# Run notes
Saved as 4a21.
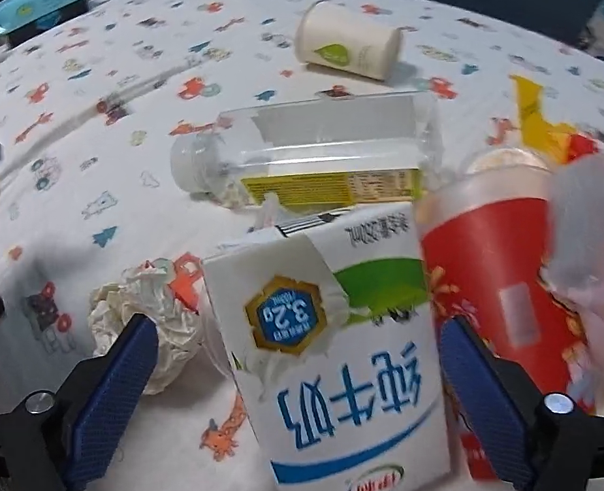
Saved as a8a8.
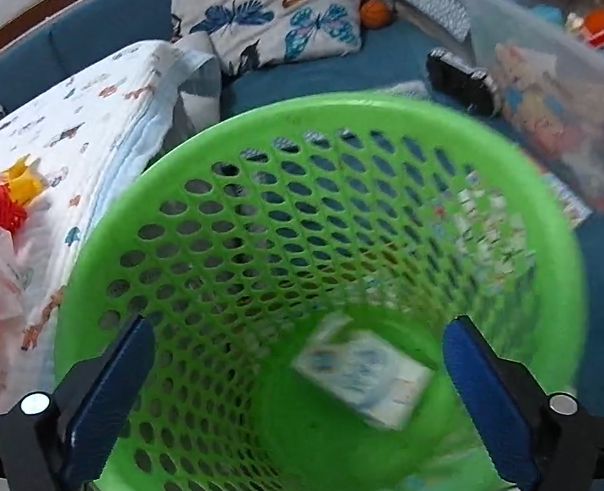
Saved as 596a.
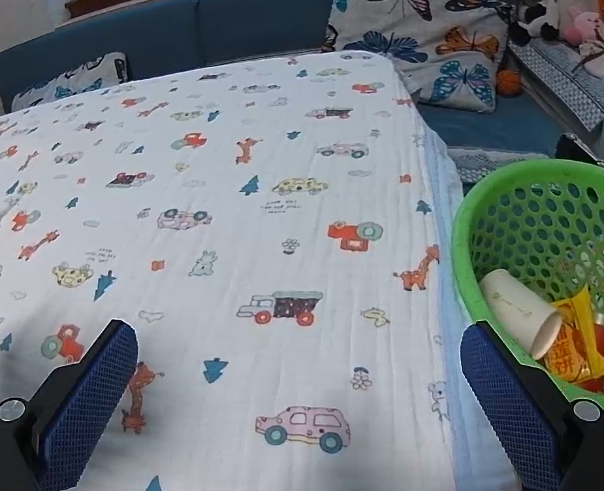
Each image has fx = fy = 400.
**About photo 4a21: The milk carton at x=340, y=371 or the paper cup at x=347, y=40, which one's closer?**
milk carton

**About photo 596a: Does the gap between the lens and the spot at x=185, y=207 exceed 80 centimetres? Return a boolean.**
false

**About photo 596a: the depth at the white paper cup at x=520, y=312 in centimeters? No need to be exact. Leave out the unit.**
32

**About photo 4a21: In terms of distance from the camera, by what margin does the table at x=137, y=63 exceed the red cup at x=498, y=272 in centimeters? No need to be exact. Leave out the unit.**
28

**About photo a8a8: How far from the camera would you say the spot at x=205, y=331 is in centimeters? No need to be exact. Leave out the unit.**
31

